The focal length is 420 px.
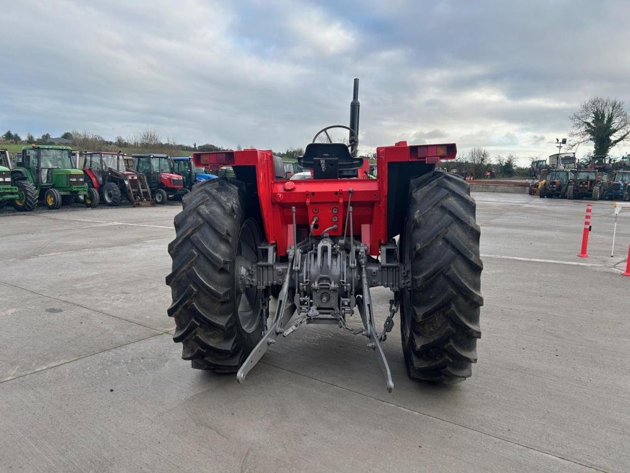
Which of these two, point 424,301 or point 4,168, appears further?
point 4,168

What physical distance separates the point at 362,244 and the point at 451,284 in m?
0.98

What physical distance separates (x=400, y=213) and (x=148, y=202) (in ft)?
64.0

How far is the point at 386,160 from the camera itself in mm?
3180

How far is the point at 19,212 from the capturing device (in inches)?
670

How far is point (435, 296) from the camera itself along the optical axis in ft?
9.23

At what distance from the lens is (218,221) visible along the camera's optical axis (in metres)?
3.12

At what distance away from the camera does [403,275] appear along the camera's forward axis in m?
3.36

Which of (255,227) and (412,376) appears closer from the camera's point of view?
(412,376)

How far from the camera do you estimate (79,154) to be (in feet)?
67.1

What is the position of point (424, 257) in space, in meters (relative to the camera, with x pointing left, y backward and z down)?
(-0.74, -2.85, 0.14)

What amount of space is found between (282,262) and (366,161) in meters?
2.08

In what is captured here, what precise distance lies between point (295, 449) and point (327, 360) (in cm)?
126

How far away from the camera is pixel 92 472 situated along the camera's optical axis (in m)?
2.37

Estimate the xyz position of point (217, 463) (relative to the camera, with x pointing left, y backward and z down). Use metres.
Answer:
(0.56, -2.43, 1.30)

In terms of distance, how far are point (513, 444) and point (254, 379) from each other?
189 centimetres

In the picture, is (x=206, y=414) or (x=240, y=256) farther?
(x=240, y=256)

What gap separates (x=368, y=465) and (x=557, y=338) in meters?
2.92

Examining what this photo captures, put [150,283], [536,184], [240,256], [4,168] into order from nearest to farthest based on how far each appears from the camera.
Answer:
[240,256] < [150,283] < [4,168] < [536,184]

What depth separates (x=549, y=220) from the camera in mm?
16094

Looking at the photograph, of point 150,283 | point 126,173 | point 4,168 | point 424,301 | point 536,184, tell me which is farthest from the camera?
point 536,184

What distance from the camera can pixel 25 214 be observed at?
16.6 metres

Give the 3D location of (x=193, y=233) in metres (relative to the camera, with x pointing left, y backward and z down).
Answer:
(0.89, -3.08, -0.03)
